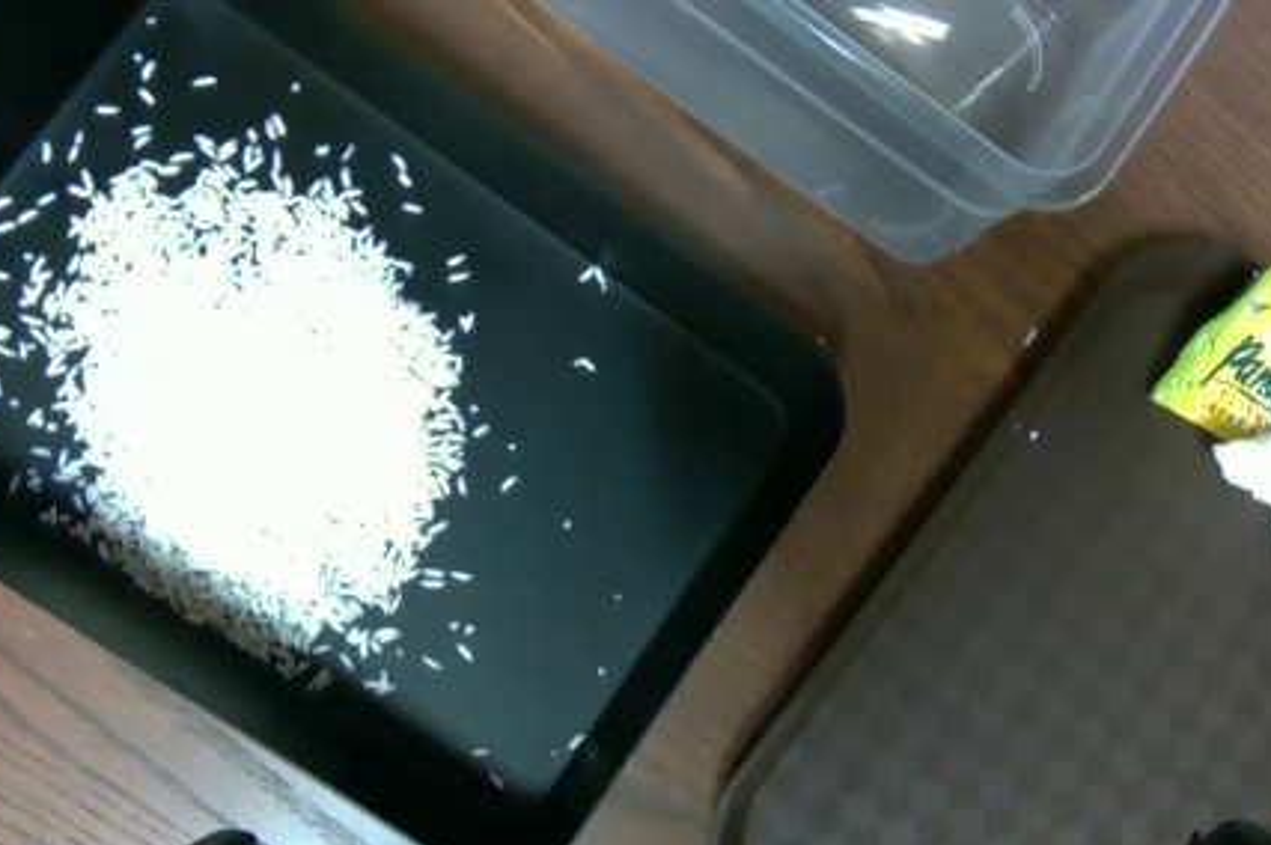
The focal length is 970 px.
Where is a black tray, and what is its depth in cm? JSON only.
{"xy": [668, 447], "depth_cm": 32.5}
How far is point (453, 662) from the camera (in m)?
0.31
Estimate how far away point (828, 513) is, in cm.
33.5
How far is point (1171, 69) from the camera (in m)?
0.27
